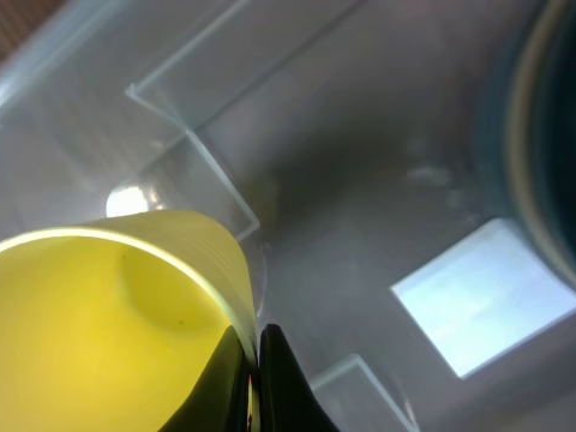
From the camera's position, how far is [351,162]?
22.8 cm

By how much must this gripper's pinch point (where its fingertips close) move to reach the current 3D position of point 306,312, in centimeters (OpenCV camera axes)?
(2.1, 2.5, 14.9)

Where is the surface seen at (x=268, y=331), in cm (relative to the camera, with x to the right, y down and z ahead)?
(-0.5, 2.6, 8.6)

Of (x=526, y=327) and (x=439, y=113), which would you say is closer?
(x=439, y=113)

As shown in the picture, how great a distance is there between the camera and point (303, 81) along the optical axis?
220 millimetres

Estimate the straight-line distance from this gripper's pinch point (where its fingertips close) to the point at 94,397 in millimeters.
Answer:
60

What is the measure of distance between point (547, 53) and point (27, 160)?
10.41 inches

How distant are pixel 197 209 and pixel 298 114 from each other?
8.1 cm

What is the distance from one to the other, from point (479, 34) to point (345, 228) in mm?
126

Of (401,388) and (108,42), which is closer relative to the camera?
(108,42)

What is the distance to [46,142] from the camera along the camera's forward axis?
22.5 centimetres

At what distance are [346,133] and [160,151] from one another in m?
0.109

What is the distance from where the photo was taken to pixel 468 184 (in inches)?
9.05

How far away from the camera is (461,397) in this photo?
25.2cm

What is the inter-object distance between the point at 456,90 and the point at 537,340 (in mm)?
155

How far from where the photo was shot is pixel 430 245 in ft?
0.774

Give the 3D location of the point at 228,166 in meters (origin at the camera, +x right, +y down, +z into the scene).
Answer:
(-0.035, -0.029, 0.228)

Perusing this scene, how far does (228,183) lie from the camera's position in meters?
0.229

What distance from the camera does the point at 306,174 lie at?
0.750ft

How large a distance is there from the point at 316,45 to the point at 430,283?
153 millimetres

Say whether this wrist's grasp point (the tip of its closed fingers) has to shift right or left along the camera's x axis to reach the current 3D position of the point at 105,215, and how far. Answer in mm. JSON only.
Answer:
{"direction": "left", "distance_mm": 105}

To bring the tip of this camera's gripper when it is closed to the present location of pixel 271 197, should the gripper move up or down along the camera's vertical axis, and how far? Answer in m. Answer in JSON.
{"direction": "up", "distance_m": 0.045}

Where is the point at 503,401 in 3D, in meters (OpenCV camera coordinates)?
(0.132, 0.114, 0.253)

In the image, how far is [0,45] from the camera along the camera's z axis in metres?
0.216

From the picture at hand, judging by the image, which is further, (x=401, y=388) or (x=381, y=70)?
(x=401, y=388)
